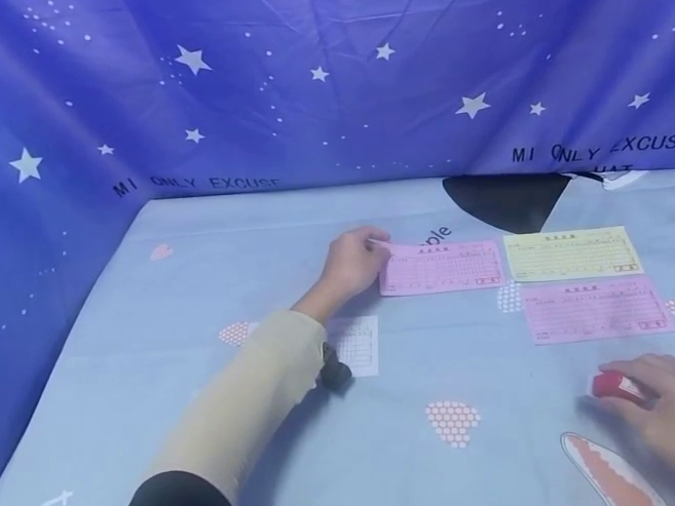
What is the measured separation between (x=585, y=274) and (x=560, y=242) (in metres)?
0.06

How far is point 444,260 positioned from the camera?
2.105 feet

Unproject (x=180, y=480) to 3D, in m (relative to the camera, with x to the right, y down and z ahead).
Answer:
(-0.113, 0.185, 0.385)

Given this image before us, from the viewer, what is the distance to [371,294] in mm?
628

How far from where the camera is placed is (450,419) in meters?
0.52

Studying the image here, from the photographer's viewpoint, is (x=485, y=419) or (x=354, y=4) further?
(x=485, y=419)

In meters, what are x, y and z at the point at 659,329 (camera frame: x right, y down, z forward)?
(0.374, 0.100, 0.526)

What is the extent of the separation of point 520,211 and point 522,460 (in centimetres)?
36.0

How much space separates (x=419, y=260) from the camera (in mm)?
649

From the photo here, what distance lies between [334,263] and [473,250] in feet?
0.66

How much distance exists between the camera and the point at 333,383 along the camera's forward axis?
55.8 cm

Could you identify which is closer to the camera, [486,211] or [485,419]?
[485,419]

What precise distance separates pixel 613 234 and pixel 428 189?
27.2 cm

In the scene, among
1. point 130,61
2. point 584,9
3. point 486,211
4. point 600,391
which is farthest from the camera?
point 486,211

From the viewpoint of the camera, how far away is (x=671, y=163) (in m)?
0.66

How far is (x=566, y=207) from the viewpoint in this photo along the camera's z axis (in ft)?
2.14

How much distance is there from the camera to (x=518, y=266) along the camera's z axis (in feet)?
2.01

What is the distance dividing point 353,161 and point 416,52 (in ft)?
0.71

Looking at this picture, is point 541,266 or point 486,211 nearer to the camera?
point 541,266

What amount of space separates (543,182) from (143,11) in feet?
1.88

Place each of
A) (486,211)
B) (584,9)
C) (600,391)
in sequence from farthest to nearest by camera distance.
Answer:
(486,211) → (584,9) → (600,391)

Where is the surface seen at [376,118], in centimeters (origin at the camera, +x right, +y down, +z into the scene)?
(4.9, -19.1, 60.1)

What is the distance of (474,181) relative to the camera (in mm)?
708
